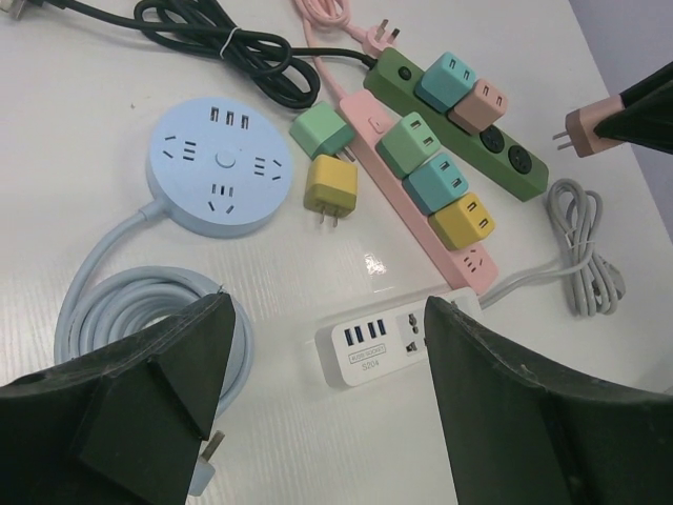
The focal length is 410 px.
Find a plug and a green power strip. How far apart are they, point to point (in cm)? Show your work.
Plug: at (583, 120), depth ≈ 36.4 cm
Green power strip: at (491, 152), depth ≈ 45.7 cm
Gap in the image plane ≈ 4.9 cm
Depth gap = 45.7 - 36.4 = 9.3 cm
Total distance = sqrt(gap in the image plane^2 + depth gap^2) = sqrt(4.9^2 + 9.3^2) = 10.5 cm
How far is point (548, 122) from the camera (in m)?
0.578
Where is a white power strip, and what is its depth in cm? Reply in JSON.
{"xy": [365, 347], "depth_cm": 32.1}
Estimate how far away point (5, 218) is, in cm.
26.4
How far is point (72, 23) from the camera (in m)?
0.317
